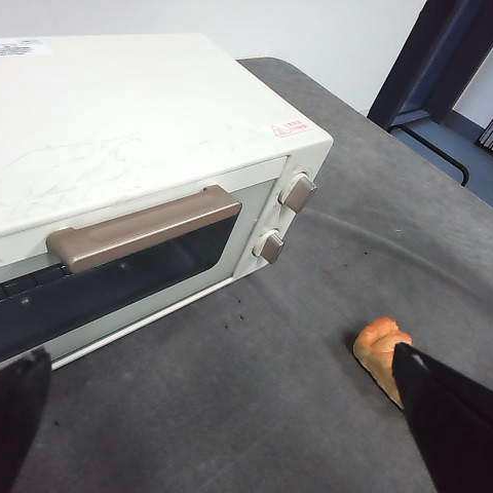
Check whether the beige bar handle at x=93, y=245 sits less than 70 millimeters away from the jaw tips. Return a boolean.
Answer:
False
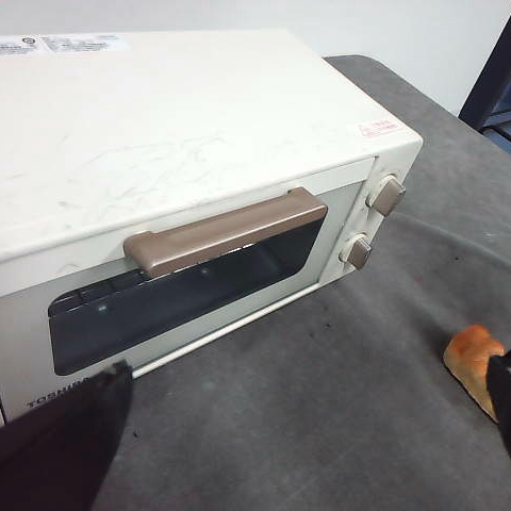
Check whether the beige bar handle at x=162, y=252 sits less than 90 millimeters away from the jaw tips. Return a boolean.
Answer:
False
